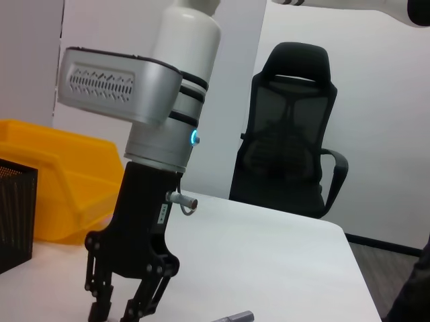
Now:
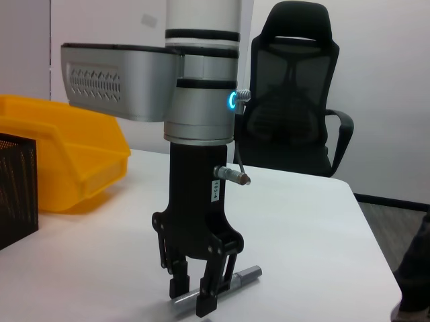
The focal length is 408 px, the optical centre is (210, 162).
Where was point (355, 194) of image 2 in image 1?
[347, 234]
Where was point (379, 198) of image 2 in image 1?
[371, 239]
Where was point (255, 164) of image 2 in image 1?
[249, 198]
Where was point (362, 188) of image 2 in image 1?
[354, 228]
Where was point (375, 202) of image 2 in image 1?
[366, 243]
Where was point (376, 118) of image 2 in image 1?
[370, 160]
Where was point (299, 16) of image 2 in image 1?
[299, 57]
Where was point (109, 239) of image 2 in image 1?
hidden
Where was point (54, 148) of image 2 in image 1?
[54, 178]
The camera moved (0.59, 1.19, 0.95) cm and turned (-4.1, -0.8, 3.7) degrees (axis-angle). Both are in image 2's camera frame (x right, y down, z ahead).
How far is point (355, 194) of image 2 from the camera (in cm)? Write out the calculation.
Match in image 1: (347, 234)
Lens distortion: small
Corrected for the turn = (347, 234) rotated by (4.1, 0.8, -3.7) degrees = (355, 195)
Shift in y = 195 − 194 = 1 px, too small to triangulate
Depth by eye ≈ 282.6 cm
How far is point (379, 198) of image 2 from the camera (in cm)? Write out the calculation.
Match in image 1: (371, 239)
Lens distortion: small
Corrected for the turn = (371, 239) rotated by (4.1, 0.8, -3.7) degrees = (380, 199)
Shift in x = 380 − 379 = 1 px, too small to triangulate
Depth by eye ≈ 282.6 cm
